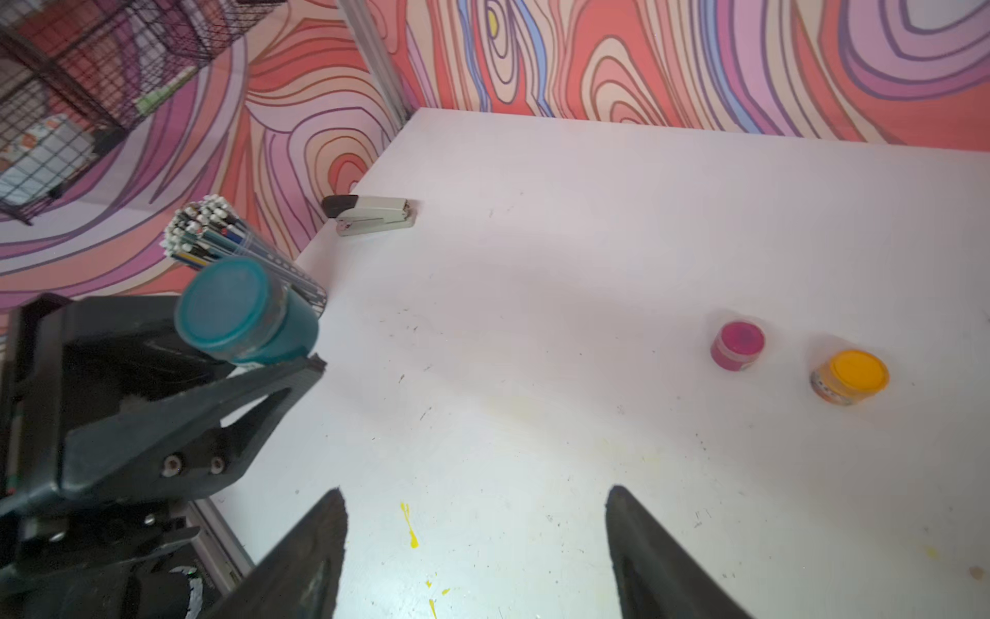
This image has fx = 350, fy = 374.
* **TCP lateral offset to the small orange paint jar near (848,377):** right 11.1 inches
* **the small pink paint jar near (737,345) lateral position vs fingertips:** right 8.7 inches
* **the small orange paint jar near (848,377) approach depth from fingertips:** 6.1 inches
